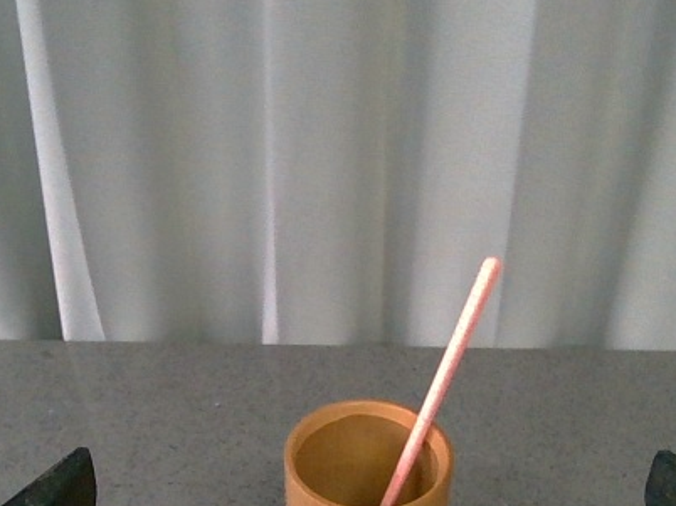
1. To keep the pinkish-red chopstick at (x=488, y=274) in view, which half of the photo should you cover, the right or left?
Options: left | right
left
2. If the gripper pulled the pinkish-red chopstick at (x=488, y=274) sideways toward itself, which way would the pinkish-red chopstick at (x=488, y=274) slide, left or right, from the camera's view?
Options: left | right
left
